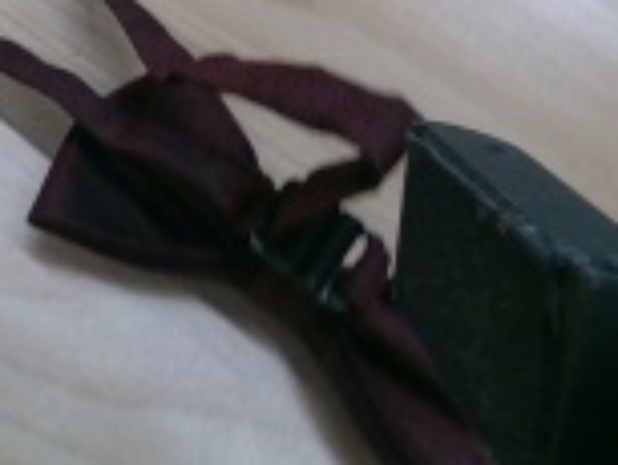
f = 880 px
What's the distance from my viewpoint to point column 595, row 159, in centimeters? Answer: Point column 595, row 159 sits about 24.7 centimetres away.
From this vantage point, how far off is point column 220, row 402, in centimeters? Answer: 19.9 centimetres.
distance camera point column 559, row 281
(in centimeters) Answer: I'd say 7.9 centimetres.
From the camera, how far is point column 288, row 394, in centimeters? Answer: I'd estimate 20.5 centimetres.
How far does the camera sit from point column 183, row 131, in centimeters? Answer: The depth is 19.2 centimetres.
What's the camera's distance to point column 244, row 378, in centimeters? Answer: I'd estimate 20.3 centimetres.
Point column 482, row 188 — depth, in centimeters? Answer: About 9.2 centimetres.
How much is the distance from point column 244, row 378 to point column 183, row 131, in centimeters? Answer: They're about 5.7 centimetres apart.
